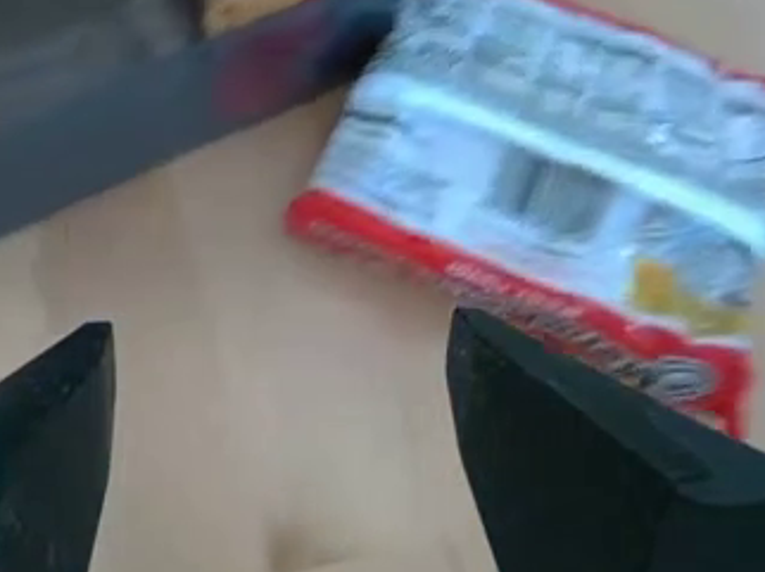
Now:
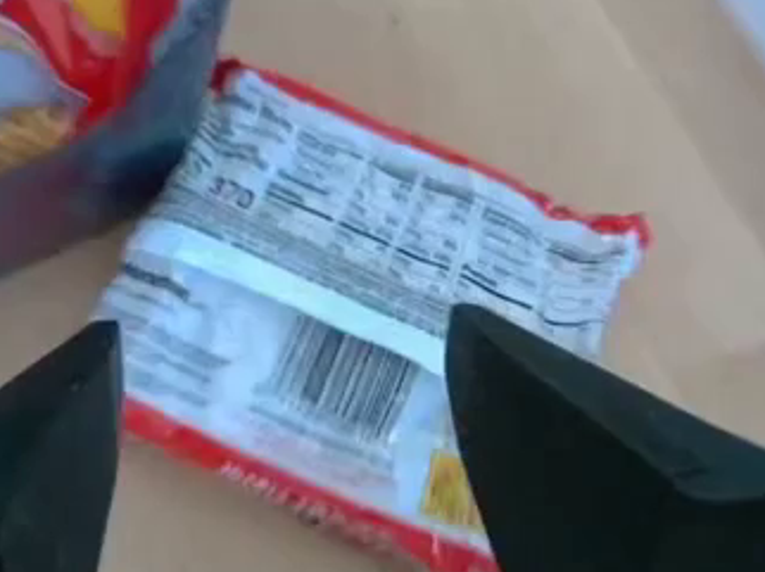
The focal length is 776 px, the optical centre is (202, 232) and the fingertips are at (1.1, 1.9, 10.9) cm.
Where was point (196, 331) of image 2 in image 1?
[420, 159]
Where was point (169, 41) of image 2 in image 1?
out of view
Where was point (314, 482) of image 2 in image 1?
[530, 278]
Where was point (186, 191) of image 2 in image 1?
[399, 51]
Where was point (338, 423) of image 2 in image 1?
[548, 232]
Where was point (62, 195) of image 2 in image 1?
[292, 54]
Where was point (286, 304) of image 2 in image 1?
[498, 139]
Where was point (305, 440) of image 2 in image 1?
[520, 245]
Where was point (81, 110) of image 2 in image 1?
out of view
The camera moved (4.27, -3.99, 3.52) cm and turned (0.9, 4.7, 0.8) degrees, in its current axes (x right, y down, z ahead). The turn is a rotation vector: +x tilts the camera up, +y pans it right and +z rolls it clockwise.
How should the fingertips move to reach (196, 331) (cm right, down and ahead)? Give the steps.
Same point in image 1: (420, 159)
Lens distortion: small
With the camera's turn undone = (420, 159) rotated by (-0.9, -4.7, -0.8) degrees = (352, 170)
Parallax in y = 170 - 331 = -161 px
Pixels from centre = 170 - 232 = -62 px
Depth = (focal length * move down - pixels from centre * move ahead) / parallax = (776 * (-3.99) - (-62) * 3.52) / (-161) = (-3096.24 - (-218.24)) / (-161) = -2878 / (-161) = 17.9 cm
Right of the camera = (x - centre x) * depth / focal length = (196 - 202) * 17.9 / 776 = -0.1 cm
Down from the camera = (y - centre y) * depth / focal length = (331 - 232) * 17.9 / 776 = 2.3 cm
Offset = (right, down, depth) - fingertips = (-0.1, 2.3, 17.9) - (1.1, 1.9, 10.9) = (-1.2, 0.4, 7.0) cm
Between the fingers? no
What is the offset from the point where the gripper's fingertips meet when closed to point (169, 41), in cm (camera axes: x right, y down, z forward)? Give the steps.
Same point in image 1: out of view, so can't triangulate
Depth ≈ 17.4 cm
Right of the camera = (x - centre x) * depth / focal length = (169 - 202) * 17.4 / 776 = -0.7 cm
Down from the camera = (y - centre y) * depth / focal length = (41 - 232) * 17.4 / 776 = -4.3 cm
Offset = (right, down, depth) - fingertips = (-0.7, -4.3, 17.4) - (1.1, 1.9, 10.9) = (-1.8, -6.2, 6.5) cm
Between the fingers? no
